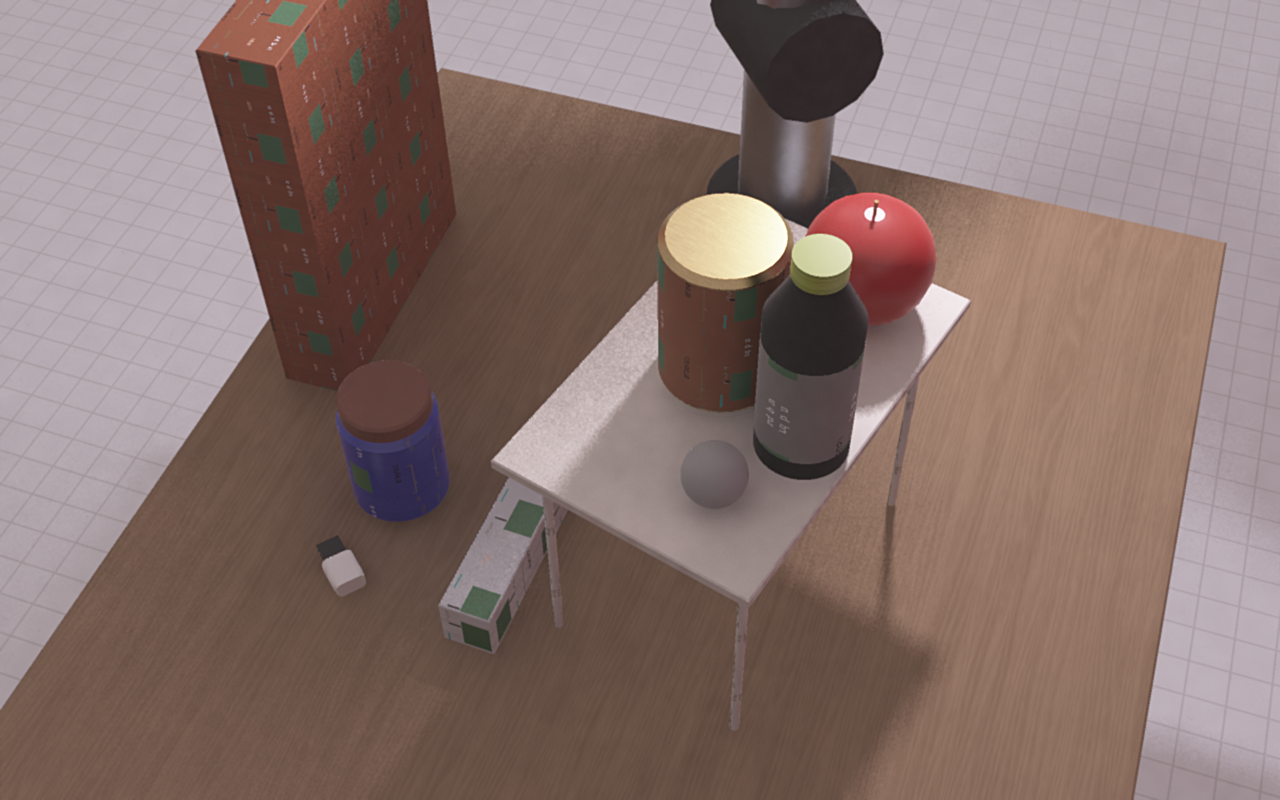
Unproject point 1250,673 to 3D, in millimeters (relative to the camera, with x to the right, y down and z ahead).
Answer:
(736, 330, 1908)

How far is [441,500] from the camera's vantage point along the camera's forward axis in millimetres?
1113

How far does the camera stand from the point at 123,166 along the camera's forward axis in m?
2.514

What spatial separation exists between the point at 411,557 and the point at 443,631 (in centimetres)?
7.1

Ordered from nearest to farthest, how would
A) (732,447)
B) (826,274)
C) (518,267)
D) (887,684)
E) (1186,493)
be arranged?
(826,274) < (732,447) < (887,684) < (518,267) < (1186,493)

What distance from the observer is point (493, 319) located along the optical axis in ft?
4.048

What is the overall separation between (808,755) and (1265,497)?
1301 millimetres

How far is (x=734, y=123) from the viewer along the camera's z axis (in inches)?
101.05

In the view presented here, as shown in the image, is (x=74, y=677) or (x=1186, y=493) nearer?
(x=74, y=677)

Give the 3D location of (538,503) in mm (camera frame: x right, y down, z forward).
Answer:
(-69, 70, 1069)

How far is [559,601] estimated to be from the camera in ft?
3.379

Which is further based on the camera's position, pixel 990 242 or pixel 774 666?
pixel 990 242

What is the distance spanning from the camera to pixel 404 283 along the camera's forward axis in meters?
1.234

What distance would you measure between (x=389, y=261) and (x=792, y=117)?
1.048 feet

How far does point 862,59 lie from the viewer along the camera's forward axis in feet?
3.695

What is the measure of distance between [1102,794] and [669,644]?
0.286 meters

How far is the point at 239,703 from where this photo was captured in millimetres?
1019
